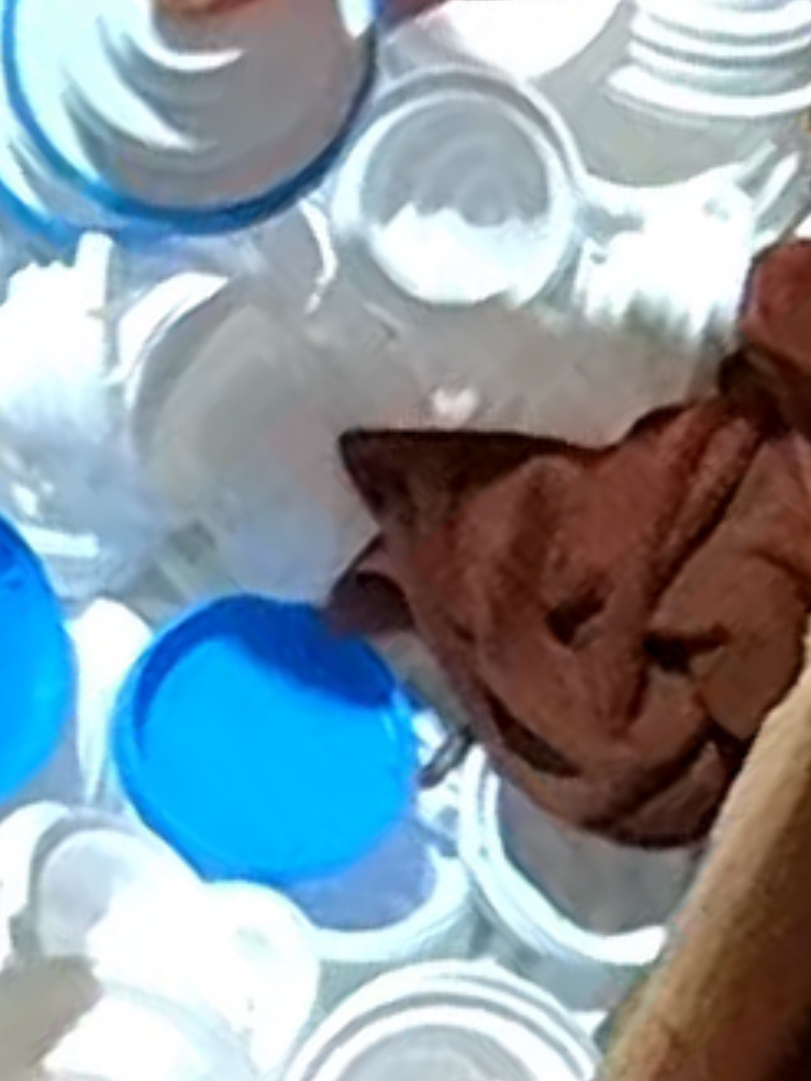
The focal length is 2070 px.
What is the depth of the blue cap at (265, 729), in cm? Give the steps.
Edges: (110, 748), (420, 748)
True size ≈ 8.4 cm
Size in the image = 420 - 110 = 310 px
Depth = focal length · true size / size in the image = 2070 · 8.4 / 310 = 56.1 cm
